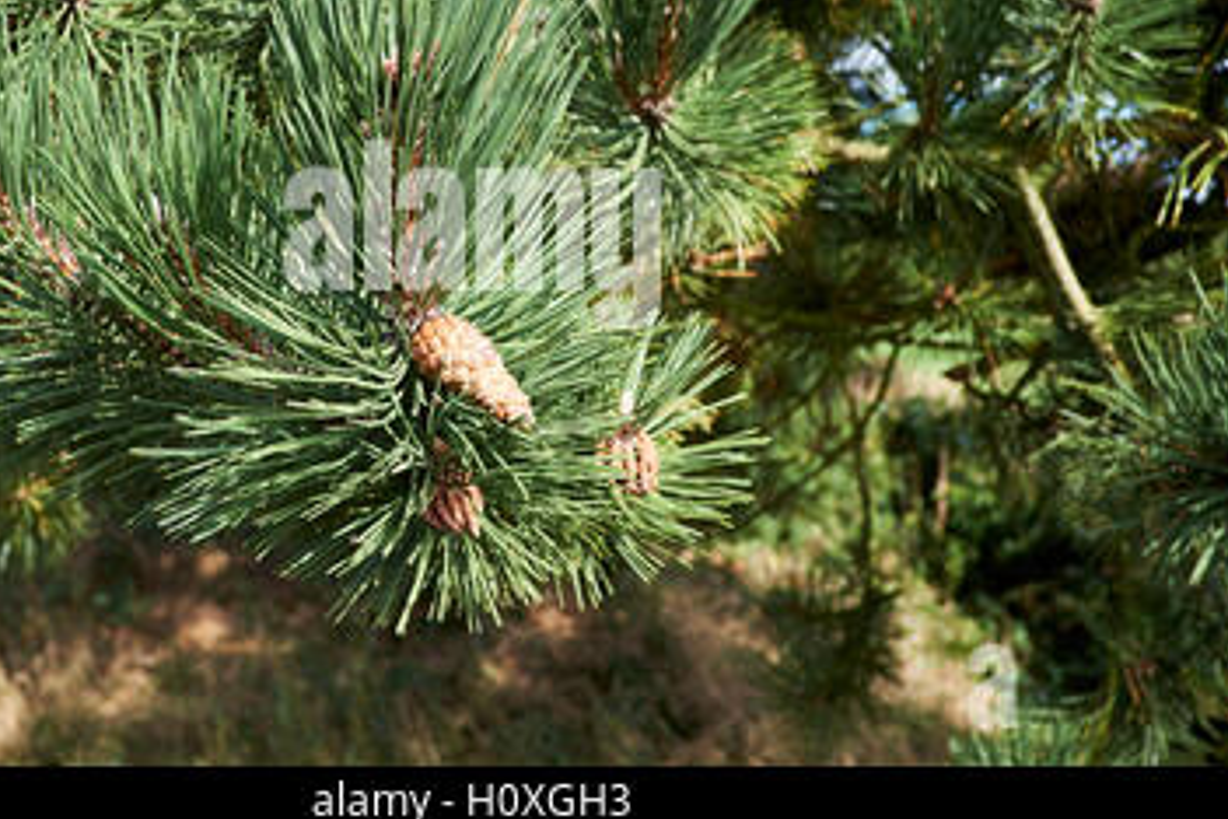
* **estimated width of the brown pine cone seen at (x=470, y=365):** 2.4 centimeters.
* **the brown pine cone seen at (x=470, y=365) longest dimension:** 6.0 centimeters.
